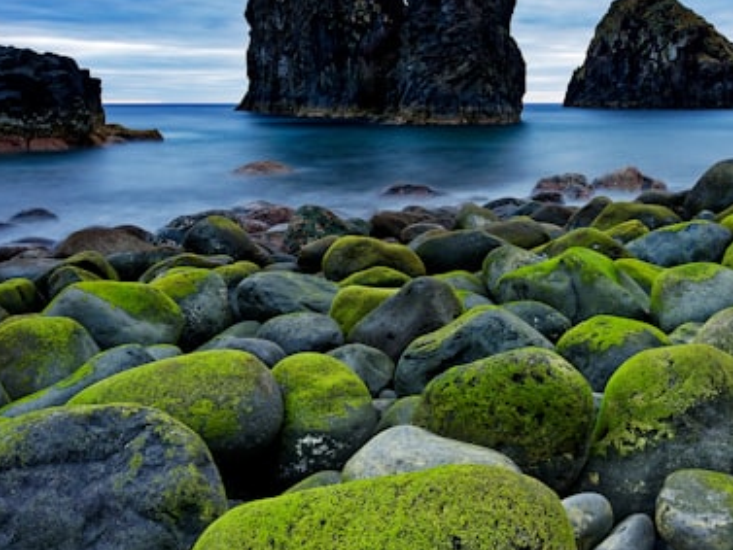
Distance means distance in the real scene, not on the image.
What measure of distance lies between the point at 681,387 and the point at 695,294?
2.68 meters

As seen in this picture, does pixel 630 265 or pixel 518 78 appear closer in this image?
pixel 630 265

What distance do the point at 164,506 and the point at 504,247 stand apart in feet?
19.0

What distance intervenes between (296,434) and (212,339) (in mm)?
2642

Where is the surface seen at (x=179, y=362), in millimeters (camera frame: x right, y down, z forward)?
(-906, 420, 4463)

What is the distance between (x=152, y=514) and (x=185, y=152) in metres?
43.5

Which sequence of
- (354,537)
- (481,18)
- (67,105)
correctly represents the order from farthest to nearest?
(481,18) → (67,105) → (354,537)

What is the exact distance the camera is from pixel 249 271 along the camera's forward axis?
9.38m

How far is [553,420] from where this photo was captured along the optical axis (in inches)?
150

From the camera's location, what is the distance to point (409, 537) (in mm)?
2773

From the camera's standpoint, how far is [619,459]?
3731 mm

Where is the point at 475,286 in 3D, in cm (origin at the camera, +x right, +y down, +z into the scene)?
(109, 9, 765)

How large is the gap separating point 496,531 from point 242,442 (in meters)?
1.77

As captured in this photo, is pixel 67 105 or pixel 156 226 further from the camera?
pixel 67 105

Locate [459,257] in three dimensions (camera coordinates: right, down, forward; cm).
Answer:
(115, -23, 930)

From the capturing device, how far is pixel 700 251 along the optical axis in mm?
8369

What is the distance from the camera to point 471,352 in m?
5.00

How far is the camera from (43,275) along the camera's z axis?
9.40 meters

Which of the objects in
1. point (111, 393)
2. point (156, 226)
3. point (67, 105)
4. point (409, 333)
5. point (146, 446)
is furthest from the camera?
point (67, 105)

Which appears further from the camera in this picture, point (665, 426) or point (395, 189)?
point (395, 189)

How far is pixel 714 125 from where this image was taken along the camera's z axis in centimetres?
6172

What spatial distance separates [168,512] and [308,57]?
75.3 meters

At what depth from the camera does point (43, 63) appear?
1759 inches
